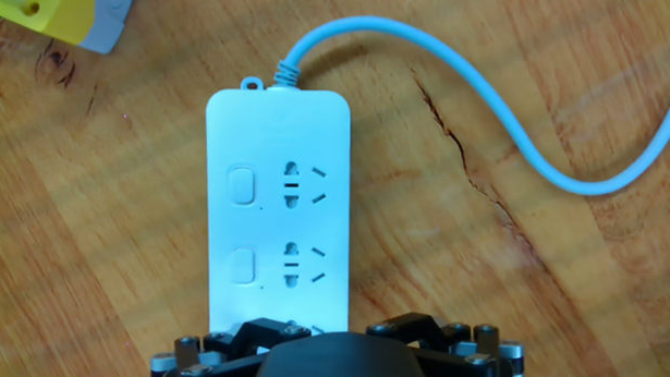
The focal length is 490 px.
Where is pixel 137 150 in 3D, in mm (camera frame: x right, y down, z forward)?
(-112, -21, 283)

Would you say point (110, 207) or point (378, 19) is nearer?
point (378, 19)

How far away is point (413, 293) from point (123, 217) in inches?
6.88

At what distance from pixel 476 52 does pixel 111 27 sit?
7.80 inches

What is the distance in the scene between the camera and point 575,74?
0.279 meters

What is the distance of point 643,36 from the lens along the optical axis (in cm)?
27.7

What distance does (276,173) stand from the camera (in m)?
0.254

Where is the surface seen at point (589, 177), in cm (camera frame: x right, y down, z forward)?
(14.8, -0.7, 28.5)

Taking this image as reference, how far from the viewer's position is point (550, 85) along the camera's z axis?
11.02 inches

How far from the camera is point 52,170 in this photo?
0.283m

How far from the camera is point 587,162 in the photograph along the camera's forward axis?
284 mm

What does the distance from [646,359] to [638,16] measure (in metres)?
0.202

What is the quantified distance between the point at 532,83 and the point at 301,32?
5.27 inches

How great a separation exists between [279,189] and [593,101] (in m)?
0.185

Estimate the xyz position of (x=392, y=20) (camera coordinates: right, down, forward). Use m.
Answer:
(0.032, -0.094, 0.276)

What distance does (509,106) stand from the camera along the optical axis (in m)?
0.281

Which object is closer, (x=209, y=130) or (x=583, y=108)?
(x=209, y=130)

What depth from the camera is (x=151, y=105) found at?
28.0 cm

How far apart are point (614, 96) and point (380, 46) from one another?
137mm

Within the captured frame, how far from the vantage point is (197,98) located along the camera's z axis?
0.280 m
